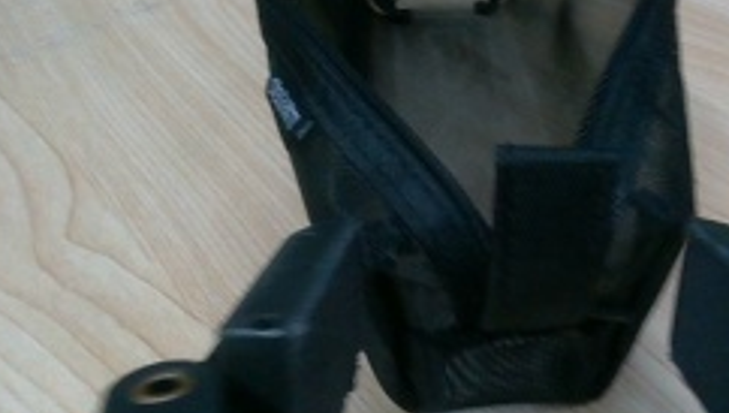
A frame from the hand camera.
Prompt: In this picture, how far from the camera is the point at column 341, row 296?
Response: 0.089m

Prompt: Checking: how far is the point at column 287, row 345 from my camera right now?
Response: 0.071m

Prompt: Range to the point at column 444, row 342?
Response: 0.129m

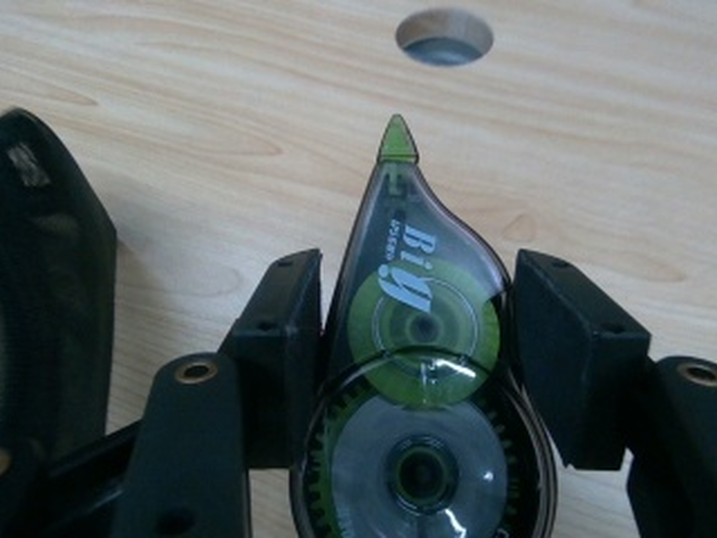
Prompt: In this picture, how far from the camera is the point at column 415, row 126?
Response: 0.215m

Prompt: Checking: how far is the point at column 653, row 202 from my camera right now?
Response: 0.187m

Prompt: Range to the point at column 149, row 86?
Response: 0.238m

